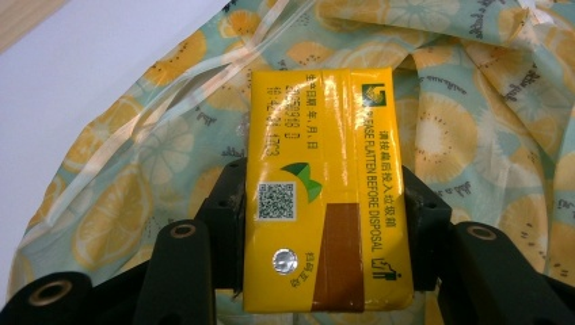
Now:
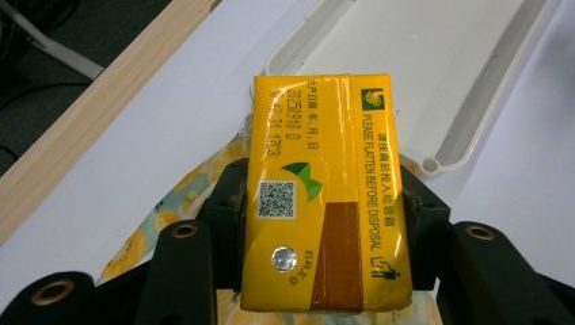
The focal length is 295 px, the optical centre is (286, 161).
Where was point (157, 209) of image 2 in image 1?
[226, 11]
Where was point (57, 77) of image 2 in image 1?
out of view
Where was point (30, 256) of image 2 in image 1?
[51, 59]
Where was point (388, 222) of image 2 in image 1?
moved
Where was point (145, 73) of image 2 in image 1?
out of view
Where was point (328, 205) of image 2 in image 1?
moved
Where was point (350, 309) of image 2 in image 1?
on the gripper
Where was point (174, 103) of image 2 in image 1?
out of view
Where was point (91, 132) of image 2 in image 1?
out of view
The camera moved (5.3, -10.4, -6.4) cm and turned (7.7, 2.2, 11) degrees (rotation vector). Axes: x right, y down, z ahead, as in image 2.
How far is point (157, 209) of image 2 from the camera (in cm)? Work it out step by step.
Same point in image 1: (226, 11)
Lens distortion: small
With the camera's turn undone = (226, 11) rotated by (-7.7, -2.2, -11) degrees = (195, 71)
Parallax in y = 71 - 209 = -138 px
Pixels from centre = 71 - 161 = -90 px
Depth = (focal length * move down - pixels from centre * move ahead) / parallax = (295 * (-10.4) - (-90) * (-6.4)) / (-138) = (-3068 - 576) / (-138) = -3644 / (-138) = 26.4 cm
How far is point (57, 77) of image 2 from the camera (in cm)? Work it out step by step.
Same point in image 1: out of view, so can't triangulate
Depth by eye: about 126.8 cm
